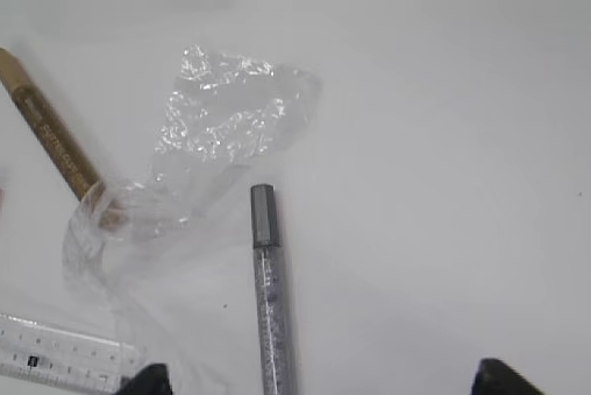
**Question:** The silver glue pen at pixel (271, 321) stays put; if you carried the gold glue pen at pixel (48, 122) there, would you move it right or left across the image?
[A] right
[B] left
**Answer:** A

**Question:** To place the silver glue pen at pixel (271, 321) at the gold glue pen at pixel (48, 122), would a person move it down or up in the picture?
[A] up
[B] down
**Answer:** A

